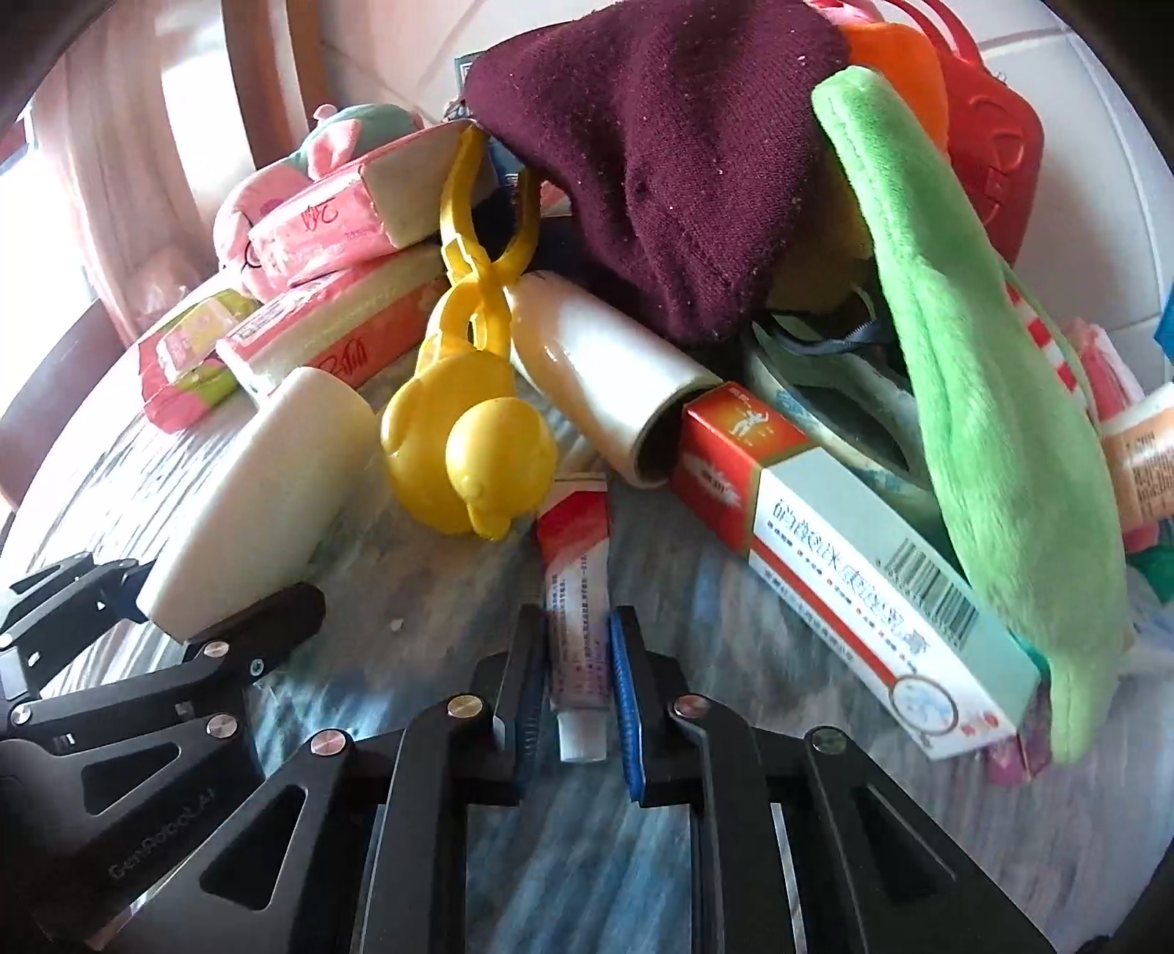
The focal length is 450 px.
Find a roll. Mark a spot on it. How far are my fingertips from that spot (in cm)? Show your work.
Where the fingertips would meet: at (582, 624), depth ≈ 12.9 cm
Roll: at (617, 379), depth ≈ 13.0 cm
Forward = object depth − fingertip depth = 13.0 − 12.9 = 0.1 cm
Right of the fingertips ≈ 1.0 cm
Down from the fingertips ≈ -7.2 cm
Distance = √(forward² + right² + down²) = √(0.1² + 1.0² + (-7.2)²) = 7.3 cm
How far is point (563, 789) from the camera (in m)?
0.099
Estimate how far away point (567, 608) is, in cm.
11.6
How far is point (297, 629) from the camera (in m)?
0.102
